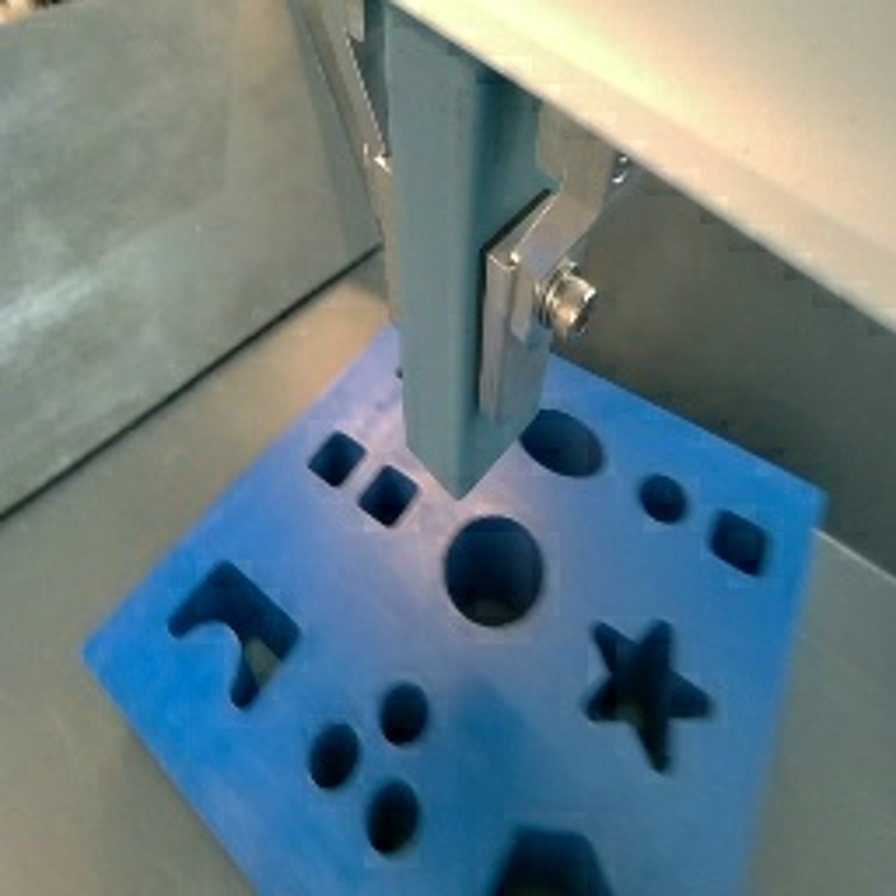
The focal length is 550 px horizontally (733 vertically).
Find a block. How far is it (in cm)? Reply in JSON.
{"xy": [568, 673], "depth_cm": 20.2}
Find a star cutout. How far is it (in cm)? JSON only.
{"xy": [642, 687], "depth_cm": 22.5}
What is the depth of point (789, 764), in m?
0.23
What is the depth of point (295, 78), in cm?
43.8
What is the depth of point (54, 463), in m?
0.33
